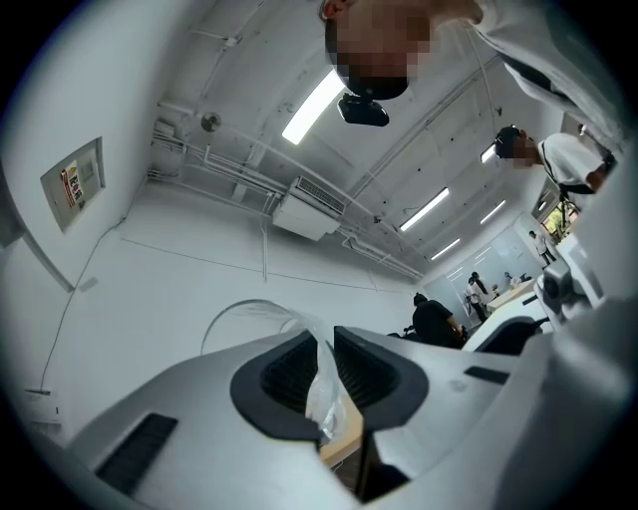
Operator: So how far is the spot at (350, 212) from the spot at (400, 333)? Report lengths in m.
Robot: 2.702 meters
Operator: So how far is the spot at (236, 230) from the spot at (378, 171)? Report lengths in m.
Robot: 2.241 meters
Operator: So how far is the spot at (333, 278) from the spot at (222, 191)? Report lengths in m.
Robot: 2.106 meters
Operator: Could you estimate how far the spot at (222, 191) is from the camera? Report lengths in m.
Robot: 1.800 meters
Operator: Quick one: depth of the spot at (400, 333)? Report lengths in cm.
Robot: 270.3 centimeters
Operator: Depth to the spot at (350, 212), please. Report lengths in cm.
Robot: 295.8 centimeters
